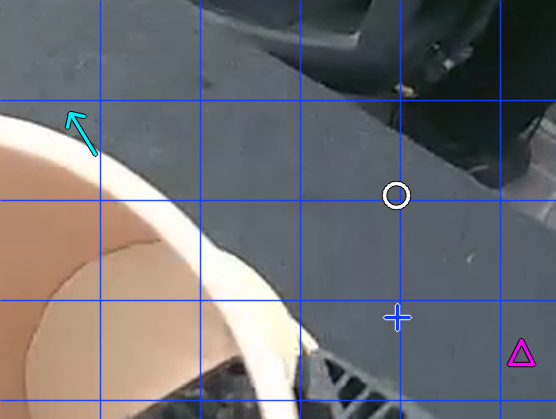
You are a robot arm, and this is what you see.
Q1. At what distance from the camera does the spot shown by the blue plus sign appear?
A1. 36.8 centimetres.

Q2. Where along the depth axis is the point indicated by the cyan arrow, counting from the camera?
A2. 39.7 centimetres.

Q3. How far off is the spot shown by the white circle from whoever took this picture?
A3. 39.6 centimetres.

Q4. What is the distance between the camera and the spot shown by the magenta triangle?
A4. 36.6 centimetres.

